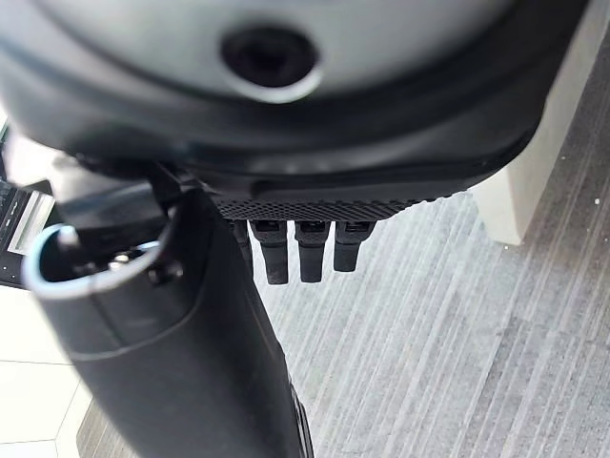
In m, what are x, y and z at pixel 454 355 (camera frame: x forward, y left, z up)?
(0.607, -0.317, -0.246)

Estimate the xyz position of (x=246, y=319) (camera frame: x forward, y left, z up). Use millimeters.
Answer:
(66, 13, -18)

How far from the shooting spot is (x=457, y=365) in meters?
0.600

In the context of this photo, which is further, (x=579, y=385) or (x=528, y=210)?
(x=528, y=210)

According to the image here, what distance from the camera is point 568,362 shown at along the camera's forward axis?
488mm

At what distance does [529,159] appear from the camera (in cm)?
47.2

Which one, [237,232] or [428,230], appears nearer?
[237,232]

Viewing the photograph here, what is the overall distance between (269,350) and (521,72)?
0.261 ft

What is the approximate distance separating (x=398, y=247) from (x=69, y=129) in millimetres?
757

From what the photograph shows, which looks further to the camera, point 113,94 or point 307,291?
point 307,291

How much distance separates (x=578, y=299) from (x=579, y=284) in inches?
1.00

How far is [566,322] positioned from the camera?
50.2 centimetres

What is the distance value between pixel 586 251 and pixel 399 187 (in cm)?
64.6

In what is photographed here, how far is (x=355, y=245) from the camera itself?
15.1cm

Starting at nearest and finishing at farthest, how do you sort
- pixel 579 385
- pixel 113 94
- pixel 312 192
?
pixel 113 94
pixel 312 192
pixel 579 385

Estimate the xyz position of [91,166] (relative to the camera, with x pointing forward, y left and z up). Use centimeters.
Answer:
(5.4, 4.0, 1.3)

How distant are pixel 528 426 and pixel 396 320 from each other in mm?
297

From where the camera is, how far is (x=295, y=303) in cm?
95.4

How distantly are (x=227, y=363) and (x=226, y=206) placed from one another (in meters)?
0.045

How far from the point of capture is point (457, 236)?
2.160 ft

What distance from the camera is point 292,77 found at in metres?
0.049

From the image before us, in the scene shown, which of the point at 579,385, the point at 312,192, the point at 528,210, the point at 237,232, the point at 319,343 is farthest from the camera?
the point at 319,343

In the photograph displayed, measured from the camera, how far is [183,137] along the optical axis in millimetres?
53
